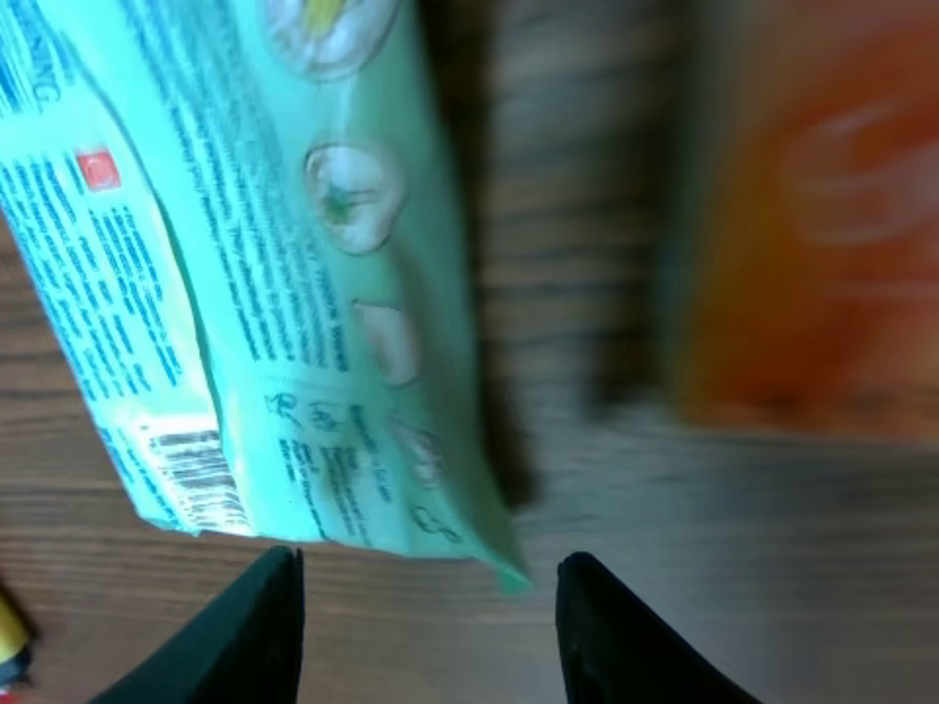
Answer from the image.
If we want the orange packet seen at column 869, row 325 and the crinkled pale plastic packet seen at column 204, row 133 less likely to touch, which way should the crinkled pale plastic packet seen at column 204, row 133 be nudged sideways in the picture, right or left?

left

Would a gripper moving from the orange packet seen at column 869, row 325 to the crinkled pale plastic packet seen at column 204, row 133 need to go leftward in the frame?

yes

